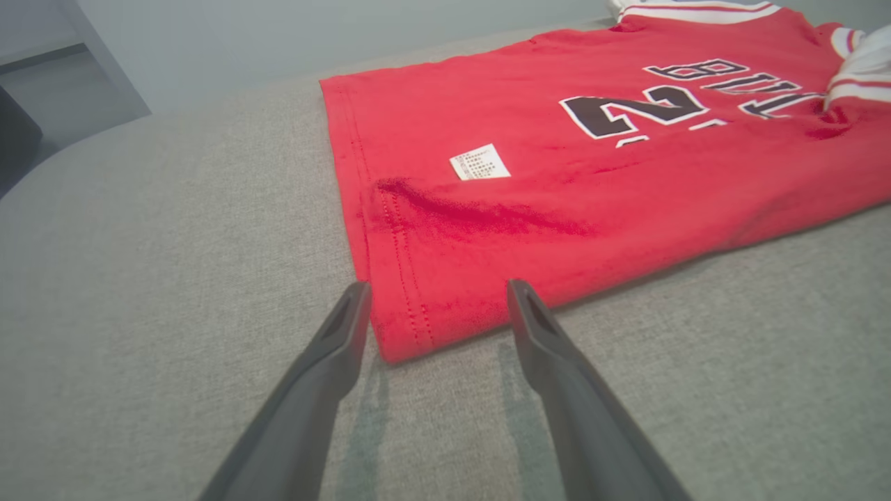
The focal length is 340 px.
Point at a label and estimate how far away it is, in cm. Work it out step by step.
Pixel: (477, 164)
Edges: (458, 175), (501, 159)
Size in the image = √((501 - 458)² + (175 - 159)²) = 46 px
Real size ≈ 2.5 cm
Distance = focal length · real size / size in the image = 340 · 2.5 / 46 = 18.5 cm
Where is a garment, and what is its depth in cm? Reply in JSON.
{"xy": [672, 152], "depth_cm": 17.4}
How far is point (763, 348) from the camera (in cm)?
12.4
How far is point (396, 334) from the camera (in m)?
0.127
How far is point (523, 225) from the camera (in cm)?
15.0
